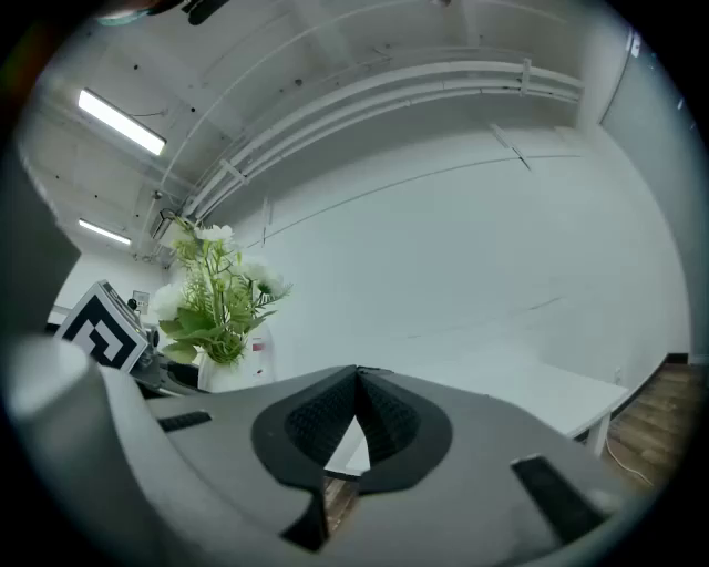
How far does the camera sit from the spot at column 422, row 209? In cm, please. 129.2 cm
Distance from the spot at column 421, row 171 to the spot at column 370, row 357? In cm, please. 170.9 cm
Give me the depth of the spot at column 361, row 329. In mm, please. 1240 mm
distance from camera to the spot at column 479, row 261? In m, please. 1.043 m
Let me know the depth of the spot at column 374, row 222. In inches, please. 56.3 in
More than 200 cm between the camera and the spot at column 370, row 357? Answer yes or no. no
